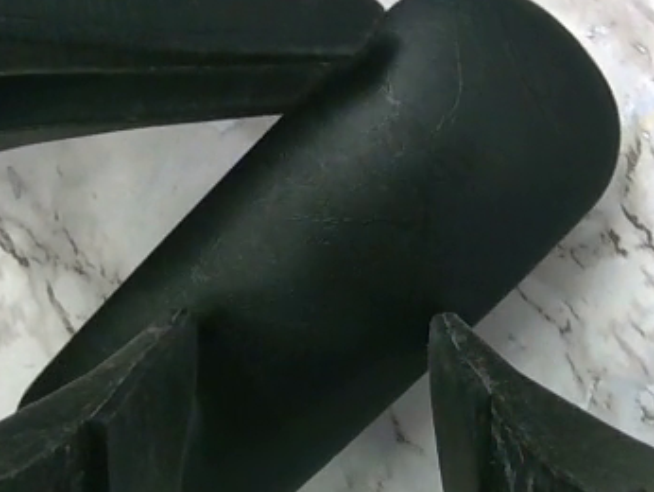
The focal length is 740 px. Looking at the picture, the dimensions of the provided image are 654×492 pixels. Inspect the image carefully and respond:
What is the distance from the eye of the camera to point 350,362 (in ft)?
0.500

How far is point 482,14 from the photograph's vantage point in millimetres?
151

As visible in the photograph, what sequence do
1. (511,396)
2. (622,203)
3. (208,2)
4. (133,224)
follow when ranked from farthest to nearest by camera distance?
1. (133,224)
2. (622,203)
3. (208,2)
4. (511,396)

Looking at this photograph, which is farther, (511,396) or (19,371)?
(19,371)

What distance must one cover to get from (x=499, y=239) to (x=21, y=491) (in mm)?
106

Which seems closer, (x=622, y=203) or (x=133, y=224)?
(x=622, y=203)

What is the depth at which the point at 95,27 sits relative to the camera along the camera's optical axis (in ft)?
0.383

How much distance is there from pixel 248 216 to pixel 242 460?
0.168 feet

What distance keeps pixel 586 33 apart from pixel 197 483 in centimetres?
14.3

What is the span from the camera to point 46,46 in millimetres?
113

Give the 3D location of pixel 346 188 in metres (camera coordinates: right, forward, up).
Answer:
(0.004, 0.149, 0.012)

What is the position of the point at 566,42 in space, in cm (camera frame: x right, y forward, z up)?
(4.9, 15.1, 4.2)

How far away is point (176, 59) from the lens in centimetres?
12.5

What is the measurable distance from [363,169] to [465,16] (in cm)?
3.8

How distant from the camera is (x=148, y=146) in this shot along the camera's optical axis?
0.231 m

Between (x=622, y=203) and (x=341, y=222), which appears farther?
(x=622, y=203)

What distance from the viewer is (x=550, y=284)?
182 millimetres

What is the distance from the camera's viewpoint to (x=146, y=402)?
0.108 meters

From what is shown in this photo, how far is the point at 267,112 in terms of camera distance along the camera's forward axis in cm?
15.8

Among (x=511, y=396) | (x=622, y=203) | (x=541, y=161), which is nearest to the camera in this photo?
(x=511, y=396)

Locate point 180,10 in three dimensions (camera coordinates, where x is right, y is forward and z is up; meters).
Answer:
(-0.025, 0.124, 0.040)

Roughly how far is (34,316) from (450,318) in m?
0.156

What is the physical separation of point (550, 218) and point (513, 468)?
8.4cm
